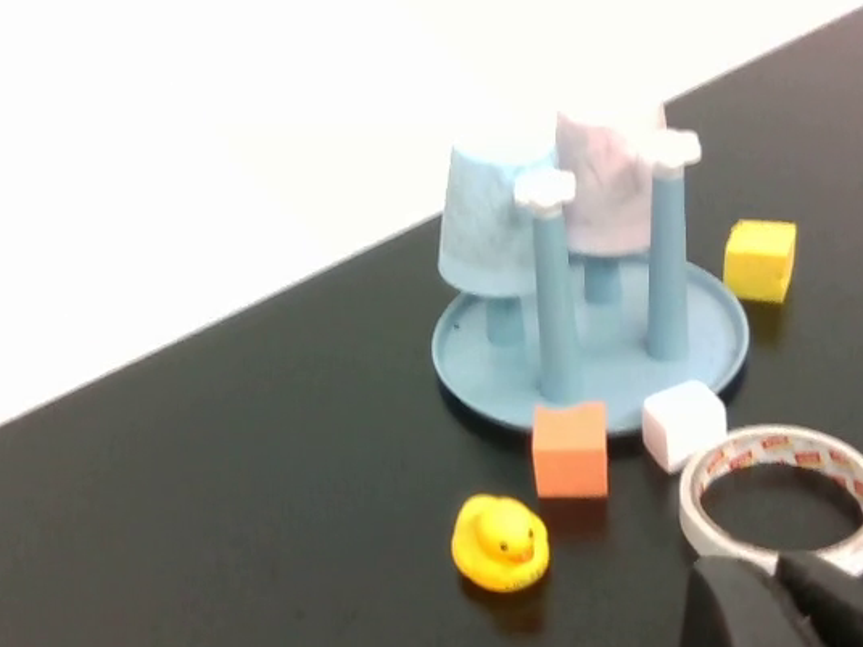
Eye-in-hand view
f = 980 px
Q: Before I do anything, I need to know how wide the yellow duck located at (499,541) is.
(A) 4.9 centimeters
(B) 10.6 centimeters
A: (A) 4.9 centimeters
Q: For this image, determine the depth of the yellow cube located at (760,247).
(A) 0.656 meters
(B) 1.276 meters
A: (A) 0.656 meters
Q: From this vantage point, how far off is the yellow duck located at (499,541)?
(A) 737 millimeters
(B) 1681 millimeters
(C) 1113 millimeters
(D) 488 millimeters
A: (D) 488 millimeters
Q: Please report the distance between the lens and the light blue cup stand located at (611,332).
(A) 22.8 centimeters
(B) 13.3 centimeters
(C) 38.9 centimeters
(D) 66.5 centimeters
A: (D) 66.5 centimeters
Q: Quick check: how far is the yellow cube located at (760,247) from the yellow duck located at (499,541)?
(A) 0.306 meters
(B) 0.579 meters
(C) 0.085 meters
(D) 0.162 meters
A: (A) 0.306 meters
